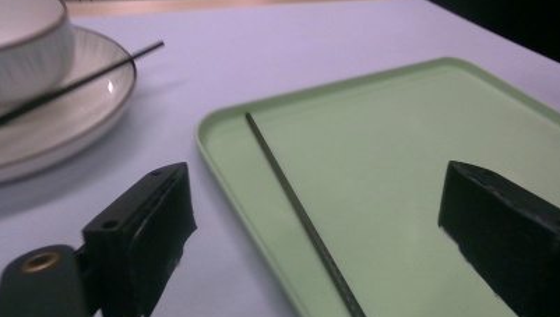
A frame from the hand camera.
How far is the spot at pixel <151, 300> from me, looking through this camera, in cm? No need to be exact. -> The camera is 7 cm from the spot at pixel <151, 300>.
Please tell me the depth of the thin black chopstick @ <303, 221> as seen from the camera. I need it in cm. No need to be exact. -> 19 cm or so.
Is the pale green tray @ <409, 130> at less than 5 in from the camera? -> no
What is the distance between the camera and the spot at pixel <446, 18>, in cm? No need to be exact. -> Close to 55 cm.
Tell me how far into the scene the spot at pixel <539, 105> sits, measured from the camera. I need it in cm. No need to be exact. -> Around 34 cm.
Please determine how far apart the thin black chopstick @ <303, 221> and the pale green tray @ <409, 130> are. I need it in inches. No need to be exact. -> Straight line: 6 in.
